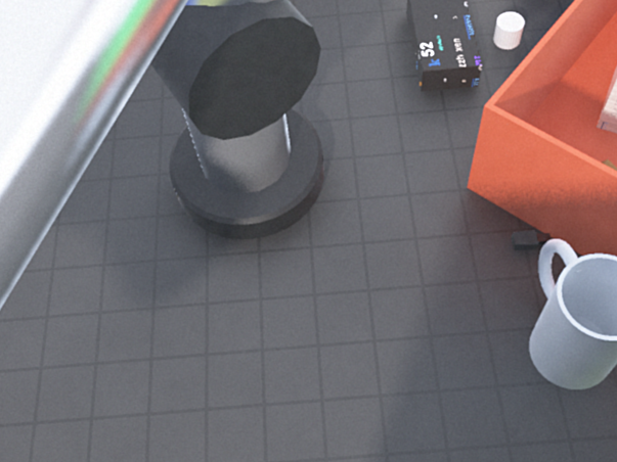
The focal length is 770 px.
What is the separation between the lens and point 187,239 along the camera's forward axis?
0.712 meters

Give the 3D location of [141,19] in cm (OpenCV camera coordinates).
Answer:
(-7.4, -9.4, 34.1)

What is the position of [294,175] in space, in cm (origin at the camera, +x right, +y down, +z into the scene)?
(-1.3, -5.1, 69.8)

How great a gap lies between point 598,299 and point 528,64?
0.657ft

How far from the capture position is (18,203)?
0.321 m

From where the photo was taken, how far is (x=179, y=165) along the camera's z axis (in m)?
0.712

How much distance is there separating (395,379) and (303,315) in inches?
3.81

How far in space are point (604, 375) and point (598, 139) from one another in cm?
24.5

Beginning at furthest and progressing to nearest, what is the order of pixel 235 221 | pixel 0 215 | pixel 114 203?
pixel 114 203, pixel 235 221, pixel 0 215

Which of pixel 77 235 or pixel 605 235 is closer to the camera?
pixel 605 235

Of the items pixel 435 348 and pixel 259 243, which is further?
pixel 259 243

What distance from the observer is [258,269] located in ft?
2.271

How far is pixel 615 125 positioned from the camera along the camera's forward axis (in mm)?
728

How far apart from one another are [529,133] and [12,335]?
47.0cm

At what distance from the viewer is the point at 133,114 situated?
2.592 ft

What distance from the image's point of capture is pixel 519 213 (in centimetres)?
69.5

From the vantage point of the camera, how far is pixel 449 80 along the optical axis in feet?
2.519
